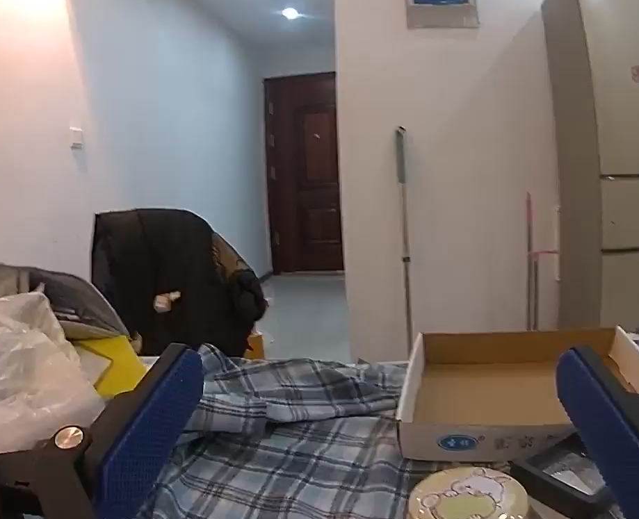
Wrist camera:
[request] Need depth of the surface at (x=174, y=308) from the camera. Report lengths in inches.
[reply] About 57.3 in.
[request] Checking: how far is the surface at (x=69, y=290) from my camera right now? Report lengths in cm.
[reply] About 53.0 cm.
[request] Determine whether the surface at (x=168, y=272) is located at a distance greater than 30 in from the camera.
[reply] Yep.
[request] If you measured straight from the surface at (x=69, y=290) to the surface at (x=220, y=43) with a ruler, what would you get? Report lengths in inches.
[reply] About 136.6 in.
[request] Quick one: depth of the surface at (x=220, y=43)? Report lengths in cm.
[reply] About 336.2 cm.
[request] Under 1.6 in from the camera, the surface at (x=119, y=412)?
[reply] Nope.
